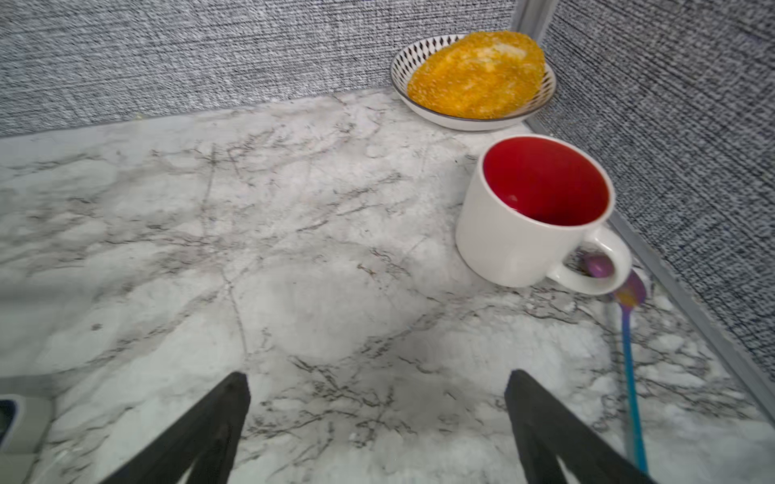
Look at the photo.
The patterned white bowl at pixel (x=461, y=122) has a depth from the camera of 31.1 cm.
To line the gripper up with the patterned white bowl at pixel (x=461, y=122) in its own frame, it must move 5.8 cm up.
Along where the gripper points, the separation between its tips and the blue-handled iridescent spoon at pixel (x=629, y=377) is 6.1 cm.
The side-to-side move that centers the gripper on the patterned white bowl at pixel (x=461, y=122) is 9.4 cm to the right.
Relative to the end effector, the blue-handled iridescent spoon at pixel (x=629, y=377) falls on the right.
